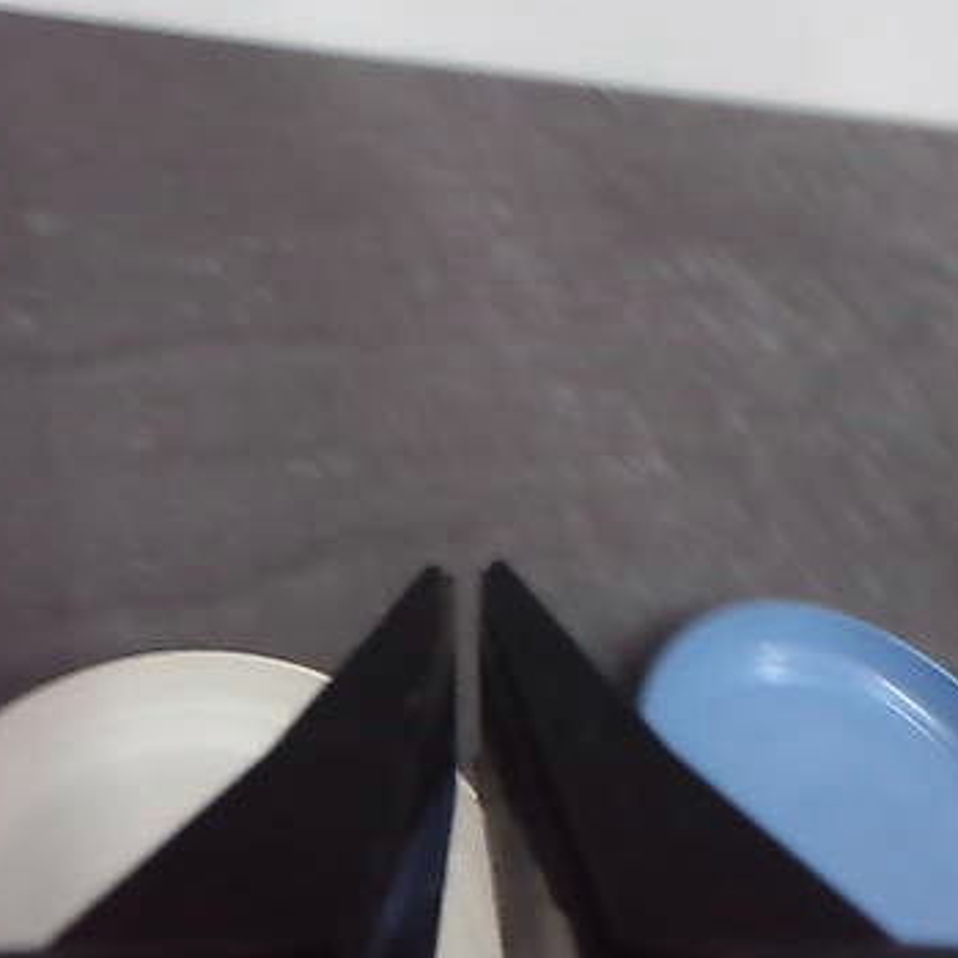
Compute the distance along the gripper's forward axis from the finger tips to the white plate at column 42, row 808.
Approximately 0.207 m

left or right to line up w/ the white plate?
Left

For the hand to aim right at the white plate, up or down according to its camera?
Down

